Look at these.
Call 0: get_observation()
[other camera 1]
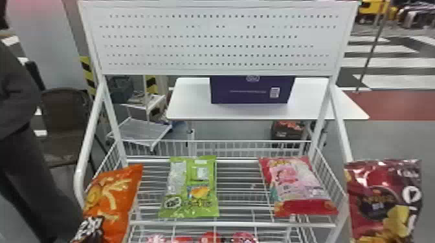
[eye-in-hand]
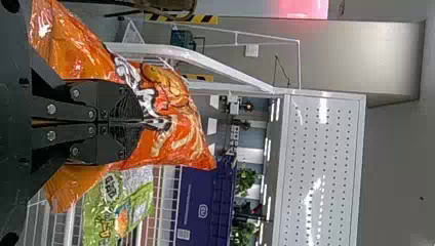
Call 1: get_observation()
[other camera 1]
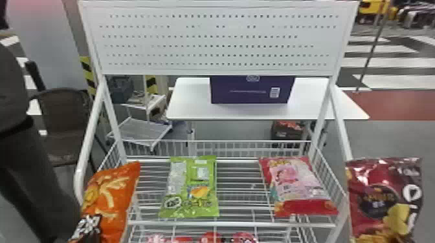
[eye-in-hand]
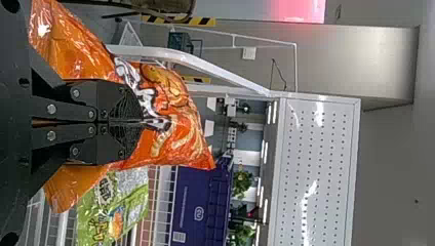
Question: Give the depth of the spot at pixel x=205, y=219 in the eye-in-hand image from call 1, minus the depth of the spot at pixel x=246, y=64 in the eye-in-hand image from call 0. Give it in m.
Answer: -0.94 m.

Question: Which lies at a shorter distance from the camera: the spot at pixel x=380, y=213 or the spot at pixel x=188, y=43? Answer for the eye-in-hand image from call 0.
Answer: The spot at pixel x=188, y=43.

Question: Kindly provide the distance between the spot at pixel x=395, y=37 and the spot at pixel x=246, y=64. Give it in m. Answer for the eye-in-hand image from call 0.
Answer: 1.37 m.

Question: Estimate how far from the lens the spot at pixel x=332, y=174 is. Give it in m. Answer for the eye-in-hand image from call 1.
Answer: 0.54 m.

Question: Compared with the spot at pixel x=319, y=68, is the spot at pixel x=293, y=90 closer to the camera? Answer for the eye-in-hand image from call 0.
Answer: Yes.

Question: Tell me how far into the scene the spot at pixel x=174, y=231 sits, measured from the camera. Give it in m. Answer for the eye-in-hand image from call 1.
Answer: 1.20 m.

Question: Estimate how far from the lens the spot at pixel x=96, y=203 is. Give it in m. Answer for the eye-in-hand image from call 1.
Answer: 0.35 m.

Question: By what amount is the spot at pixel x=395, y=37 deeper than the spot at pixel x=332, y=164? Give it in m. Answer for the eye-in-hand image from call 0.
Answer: 1.48 m.

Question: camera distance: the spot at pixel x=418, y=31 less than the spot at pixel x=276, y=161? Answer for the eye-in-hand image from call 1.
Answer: No.

